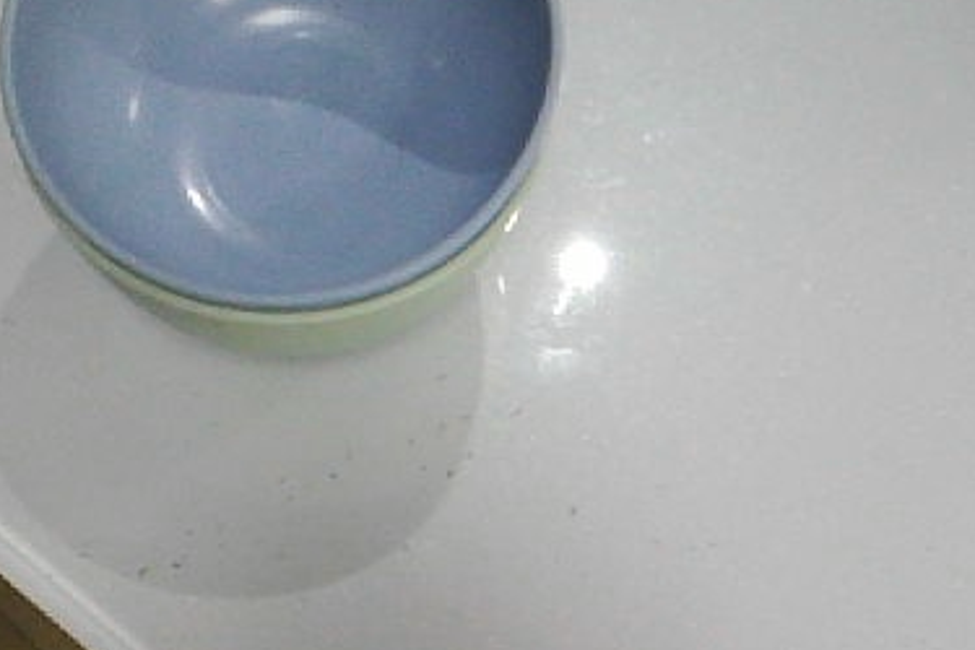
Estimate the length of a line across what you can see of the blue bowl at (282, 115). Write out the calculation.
Physical size ≈ 12.8 cm
Edges: (9, 115), (542, 115)
Size in pixels = 542 - 9 = 533 px
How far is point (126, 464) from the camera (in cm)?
34.8
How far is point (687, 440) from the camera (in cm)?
35.5
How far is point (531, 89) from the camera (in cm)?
31.8
